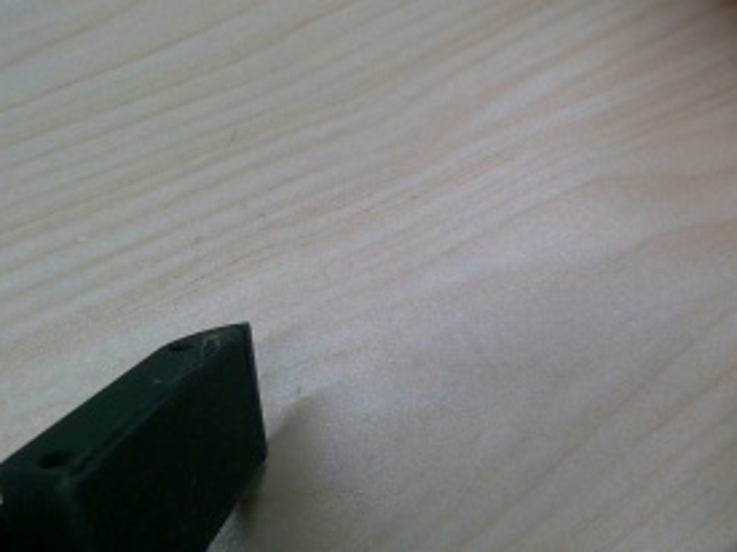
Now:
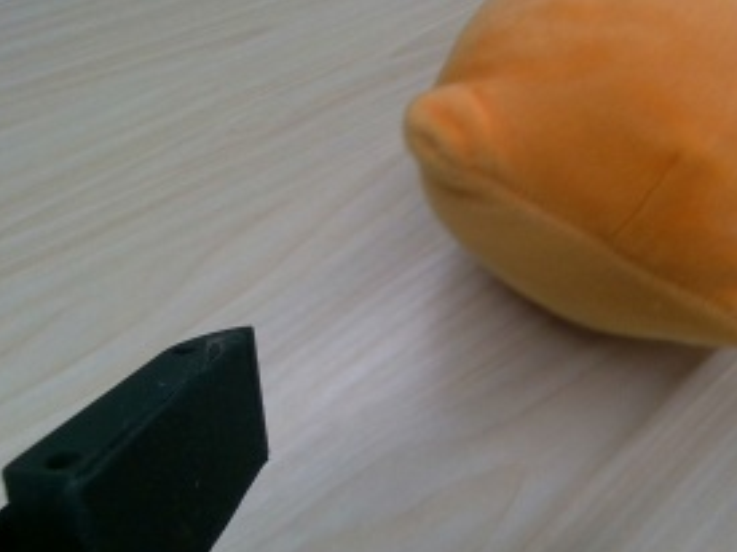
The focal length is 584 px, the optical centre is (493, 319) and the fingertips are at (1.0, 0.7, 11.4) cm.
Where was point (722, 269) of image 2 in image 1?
out of view
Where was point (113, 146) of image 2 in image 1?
out of view
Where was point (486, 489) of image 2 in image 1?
[735, 239]
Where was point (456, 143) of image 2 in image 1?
out of view
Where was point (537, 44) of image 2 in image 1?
out of view
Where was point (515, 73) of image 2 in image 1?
out of view
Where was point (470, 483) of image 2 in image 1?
[710, 230]
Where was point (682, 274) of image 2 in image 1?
out of view
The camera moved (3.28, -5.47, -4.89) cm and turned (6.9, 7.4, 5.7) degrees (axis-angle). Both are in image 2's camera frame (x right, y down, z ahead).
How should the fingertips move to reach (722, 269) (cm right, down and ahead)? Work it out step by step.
Match in image 1: out of view, so can't triangulate
Depth by eye ≈ 11.9 cm
Right of the camera = (x − centre x) × depth ÷ focal length = (722 − 493) × 11.9 ÷ 584 = 4.7 cm
Down from the camera = (y − centre y) × depth ÷ focal length = (269 − 319) × 11.9 ÷ 584 = -1.0 cm
Offset = (right, down, depth) − fingertips = (4.7, -1.0, 11.9) − (1.0, 0.7, 11.4) = (3.7, -1.7, 0.5) cm
Between the fingers? maybe
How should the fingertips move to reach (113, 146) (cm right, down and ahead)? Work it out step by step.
Match in image 1: out of view, so can't triangulate
Depth by eye ≈ 23.9 cm
Right of the camera ≈ -15.7 cm
Down from the camera ≈ -7.2 cm
Offset = (right, down, depth) − fingertips = (-15.7, -7.2, 23.9) − (1.0, 0.7, 11.4) = (-16.7, -7.9, 12.5) cm
Between the fingers? no
